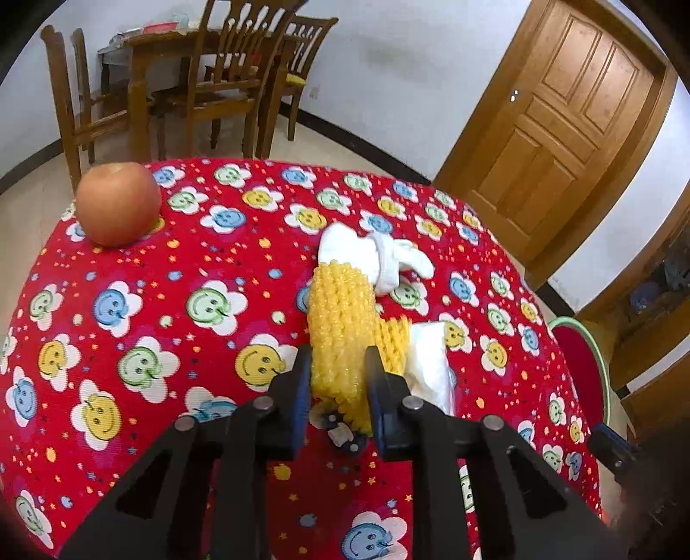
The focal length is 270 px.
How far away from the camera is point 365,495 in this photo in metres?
0.11

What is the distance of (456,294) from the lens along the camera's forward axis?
0.23m

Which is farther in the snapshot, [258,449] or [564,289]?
[564,289]

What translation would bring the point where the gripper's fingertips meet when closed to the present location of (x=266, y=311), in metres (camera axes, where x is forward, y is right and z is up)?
(0.033, -0.048, 0.018)

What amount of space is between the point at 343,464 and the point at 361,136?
6.241 feet

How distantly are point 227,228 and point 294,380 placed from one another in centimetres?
15.4

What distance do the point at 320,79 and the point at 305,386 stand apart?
6.997 ft

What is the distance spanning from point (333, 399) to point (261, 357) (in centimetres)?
5.8

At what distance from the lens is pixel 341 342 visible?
114mm

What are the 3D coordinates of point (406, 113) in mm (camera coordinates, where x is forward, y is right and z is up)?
(1374, 402, 1074)

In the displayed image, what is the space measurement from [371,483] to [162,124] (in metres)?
1.49

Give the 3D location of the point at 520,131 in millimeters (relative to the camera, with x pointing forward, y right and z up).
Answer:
(1147, 1093, 945)

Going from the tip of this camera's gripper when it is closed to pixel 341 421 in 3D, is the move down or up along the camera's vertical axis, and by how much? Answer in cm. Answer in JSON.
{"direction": "down", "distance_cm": 4.0}

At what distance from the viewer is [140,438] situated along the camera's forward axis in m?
0.09

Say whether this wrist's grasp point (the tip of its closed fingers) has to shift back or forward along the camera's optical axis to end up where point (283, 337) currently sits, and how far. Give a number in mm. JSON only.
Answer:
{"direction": "forward", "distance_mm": 25}

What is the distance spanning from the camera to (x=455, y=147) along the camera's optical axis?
130.6 cm

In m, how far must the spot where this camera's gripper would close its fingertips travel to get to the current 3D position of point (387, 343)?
0.03

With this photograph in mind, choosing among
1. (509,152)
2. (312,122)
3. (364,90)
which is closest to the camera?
(509,152)

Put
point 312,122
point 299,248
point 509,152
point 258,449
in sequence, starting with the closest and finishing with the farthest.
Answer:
point 258,449 → point 299,248 → point 509,152 → point 312,122

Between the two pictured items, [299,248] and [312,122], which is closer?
[299,248]

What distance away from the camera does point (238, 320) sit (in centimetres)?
15.3

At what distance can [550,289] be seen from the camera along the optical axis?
1.32 m

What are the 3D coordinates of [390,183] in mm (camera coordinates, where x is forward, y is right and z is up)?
(330, 65, 134)

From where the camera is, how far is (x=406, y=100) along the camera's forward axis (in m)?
1.32

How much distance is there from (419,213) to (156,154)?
58.11 inches

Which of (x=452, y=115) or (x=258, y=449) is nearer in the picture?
(x=258, y=449)

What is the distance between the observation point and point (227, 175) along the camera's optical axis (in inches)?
9.52
